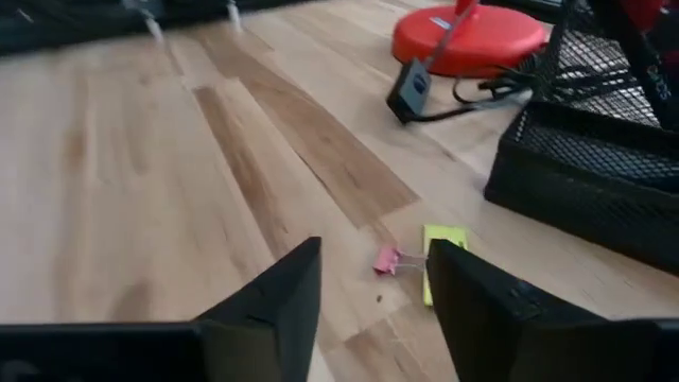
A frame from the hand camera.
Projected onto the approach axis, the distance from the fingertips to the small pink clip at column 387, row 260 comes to 4.6 centimeters.
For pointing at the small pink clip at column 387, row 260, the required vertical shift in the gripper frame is down.
